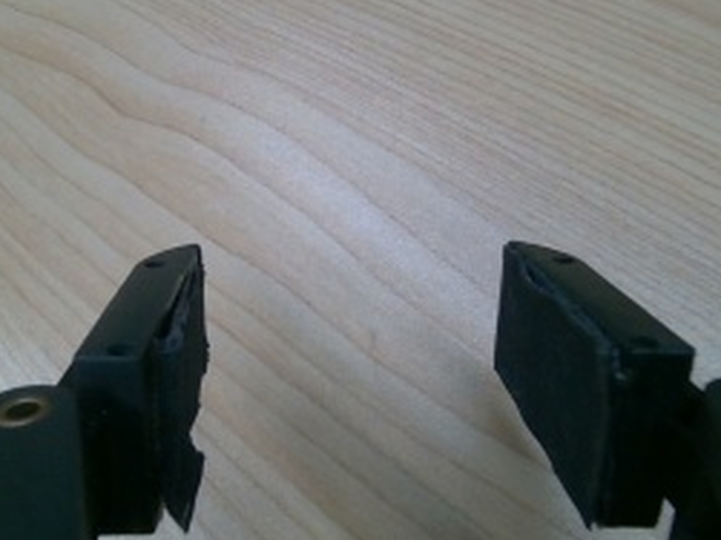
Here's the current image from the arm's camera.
pixel 93,15 depth (from camera)	19 centimeters.
camera range gap pixel 41,360 over pixel 130,377	7 centimeters.
measured depth of pixel 67,222	15 centimeters.
d(pixel 481,211, pixel 67,222)	10 centimeters.
true distance pixel 130,377 to pixel 93,15	16 centimeters.
